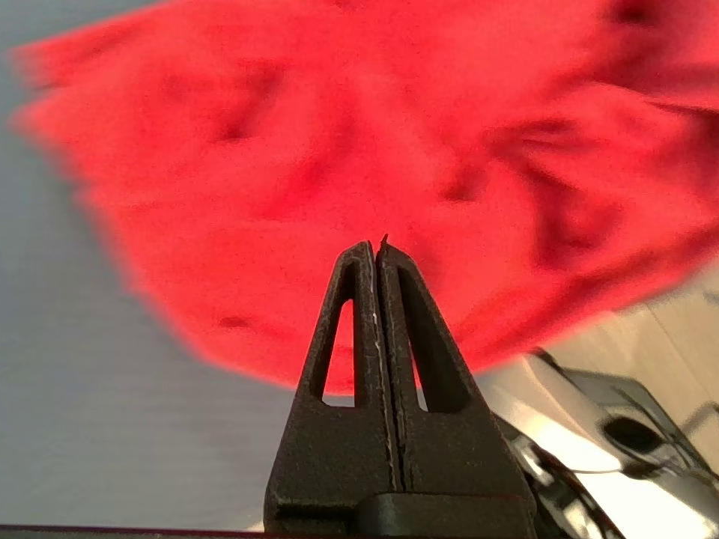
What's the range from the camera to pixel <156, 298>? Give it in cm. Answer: Looks like 20.3 centimeters.
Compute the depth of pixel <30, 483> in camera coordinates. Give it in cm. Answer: Looks like 19.3 centimeters.
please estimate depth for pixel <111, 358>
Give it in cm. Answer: 20.1 centimeters.
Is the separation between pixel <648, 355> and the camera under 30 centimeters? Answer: No
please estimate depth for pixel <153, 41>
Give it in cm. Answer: 19.6 centimeters.
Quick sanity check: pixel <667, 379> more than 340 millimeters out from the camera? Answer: Yes
